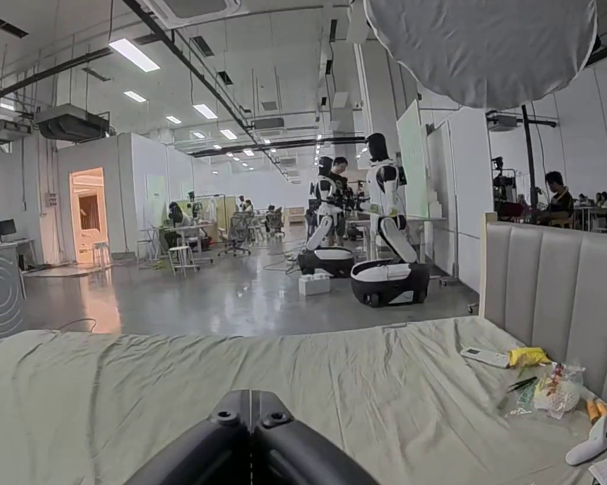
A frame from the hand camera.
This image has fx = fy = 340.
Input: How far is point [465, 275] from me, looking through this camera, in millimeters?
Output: 3240
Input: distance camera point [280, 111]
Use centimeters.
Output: 852.8
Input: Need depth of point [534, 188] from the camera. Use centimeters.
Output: 128.4
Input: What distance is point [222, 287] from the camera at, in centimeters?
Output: 425.2
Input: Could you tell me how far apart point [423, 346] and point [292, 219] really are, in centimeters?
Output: 645.6
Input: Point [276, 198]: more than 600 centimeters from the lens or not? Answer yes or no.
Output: yes
